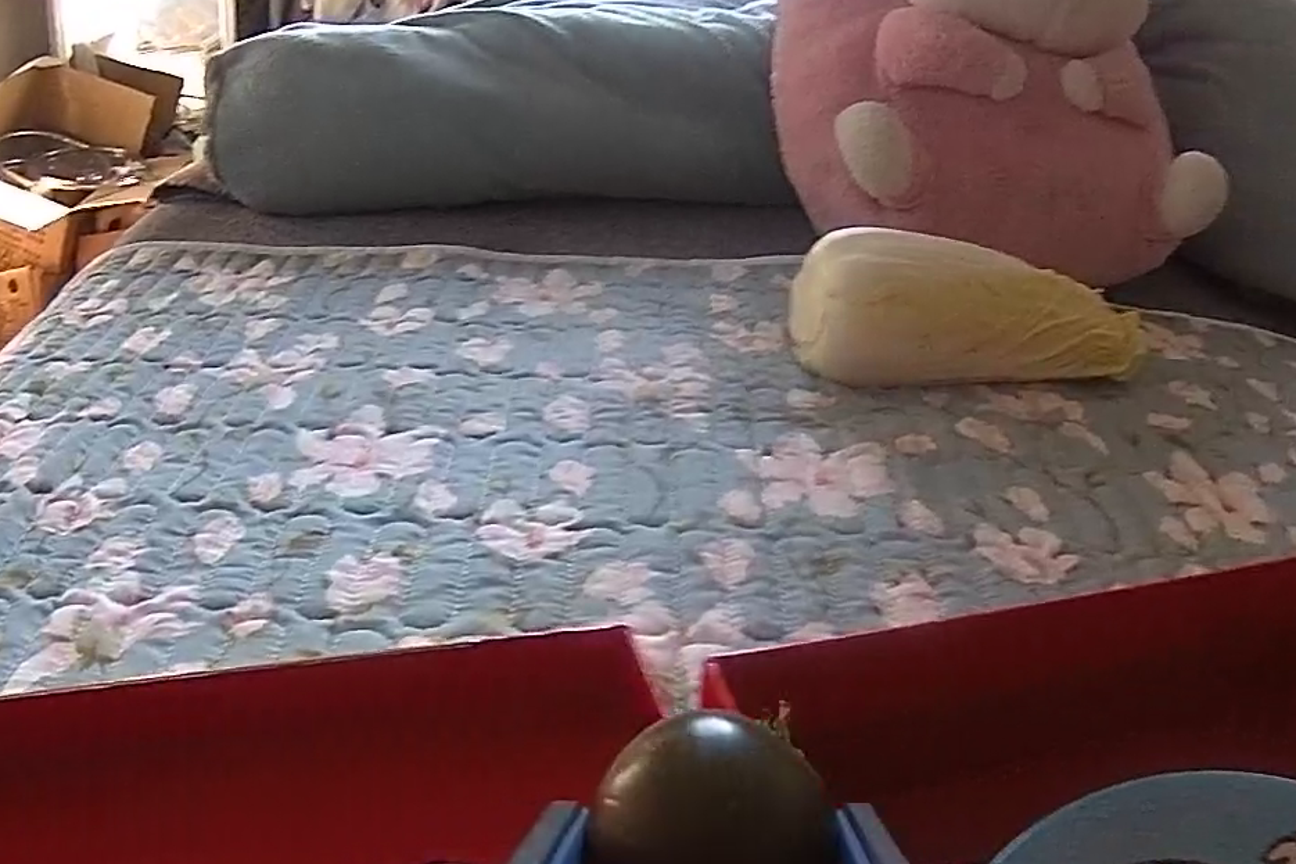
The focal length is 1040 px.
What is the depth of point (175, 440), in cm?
43.3
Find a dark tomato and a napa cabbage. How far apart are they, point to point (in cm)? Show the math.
Dark tomato: pixel (710, 836), depth ≈ 13.4 cm
Napa cabbage: pixel (957, 327), depth ≈ 51.3 cm
Difference in the image plane ≈ 20.9 cm
Depth difference = 51.3 − 13.4 = 37.9 cm
Total distance = √(difference in the image plane² + depth difference²) = √(20.9² + 37.9²) = 43.3 cm
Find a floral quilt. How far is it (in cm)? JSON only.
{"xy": [437, 438], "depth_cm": 45.3}
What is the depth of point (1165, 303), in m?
0.71
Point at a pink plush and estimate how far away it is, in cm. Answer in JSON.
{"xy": [977, 50], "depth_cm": 59.4}
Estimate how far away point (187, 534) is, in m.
0.38
